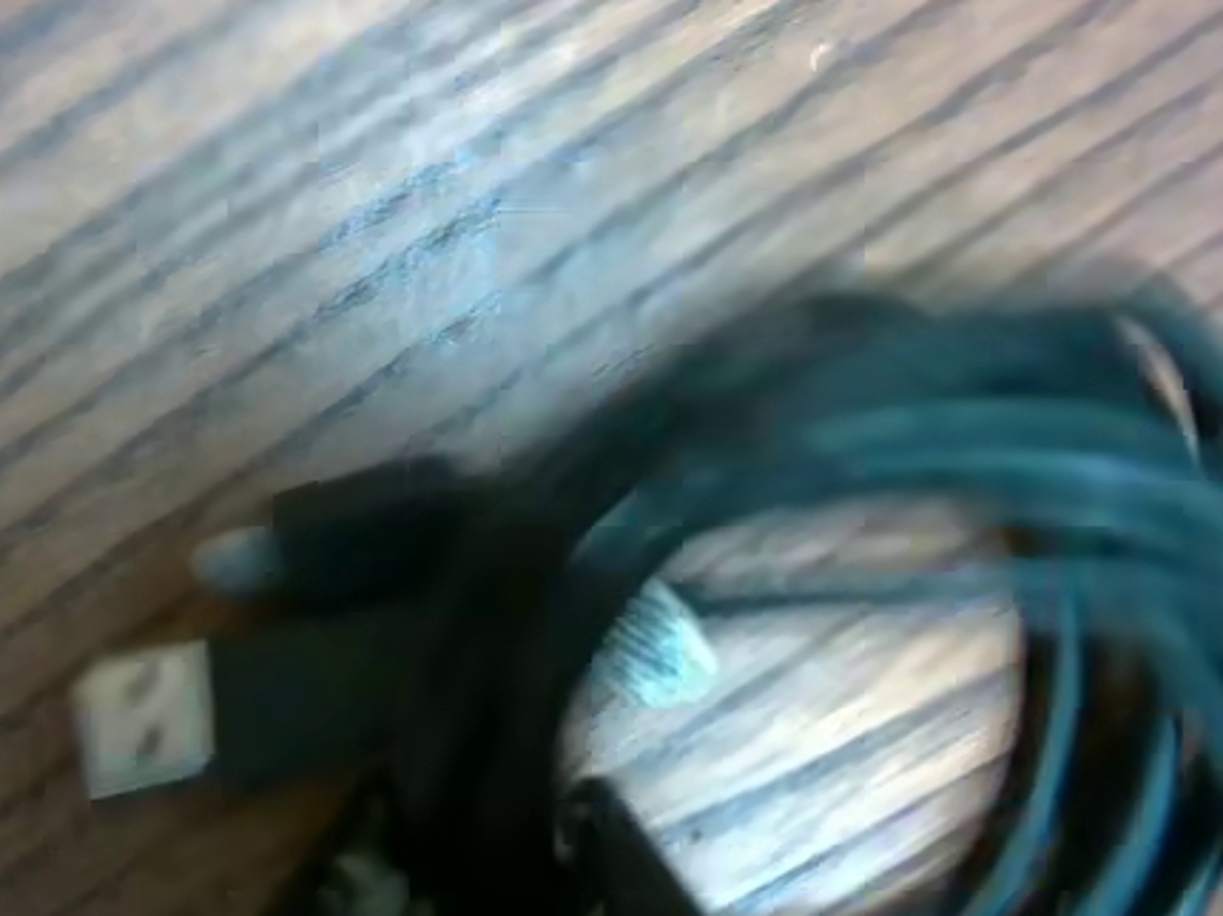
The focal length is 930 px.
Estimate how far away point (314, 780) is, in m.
0.10
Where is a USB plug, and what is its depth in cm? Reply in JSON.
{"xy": [146, 726], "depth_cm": 9.4}
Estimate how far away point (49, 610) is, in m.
0.10
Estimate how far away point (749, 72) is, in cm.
10.4
